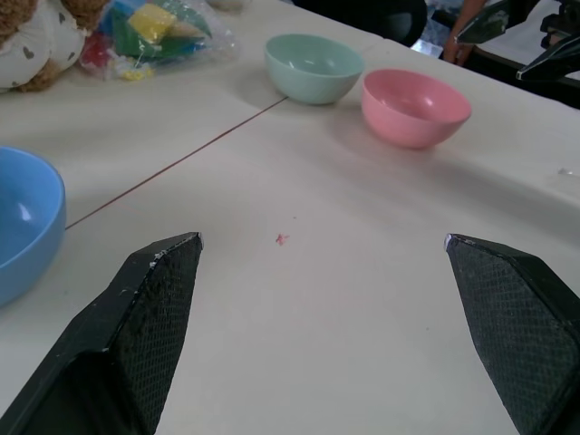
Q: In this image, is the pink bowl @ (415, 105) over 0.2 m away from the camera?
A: yes
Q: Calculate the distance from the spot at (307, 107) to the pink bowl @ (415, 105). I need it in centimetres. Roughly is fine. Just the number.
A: 14
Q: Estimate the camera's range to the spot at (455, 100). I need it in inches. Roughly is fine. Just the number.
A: 16
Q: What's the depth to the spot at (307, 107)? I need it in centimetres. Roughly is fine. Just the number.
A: 45
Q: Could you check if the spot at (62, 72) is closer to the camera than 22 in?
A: yes
